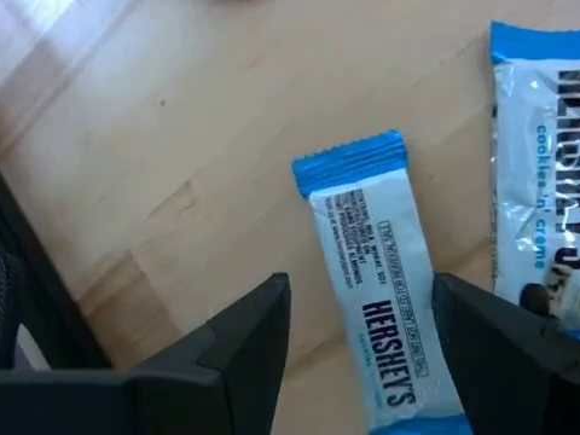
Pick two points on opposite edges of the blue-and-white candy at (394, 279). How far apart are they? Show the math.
Actual size ≈ 2.8 cm
Endpoints: (335, 293), (432, 271)
Apparent size = sqrt((432 - 335)^2 + (293 - 271)^2) = 99 px
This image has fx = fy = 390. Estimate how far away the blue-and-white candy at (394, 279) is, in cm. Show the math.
Depth = focal length * actual size / apparent size = 390 * 2.8 / 99 = 11.0 cm
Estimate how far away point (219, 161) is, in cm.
13.1
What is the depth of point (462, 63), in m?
0.111
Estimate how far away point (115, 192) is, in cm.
14.2
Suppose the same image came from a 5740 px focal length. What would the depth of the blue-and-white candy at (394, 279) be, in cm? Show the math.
Depth = focal length * actual size / apparent size = 5740 * 2.8 / 99 = 162.3 cm
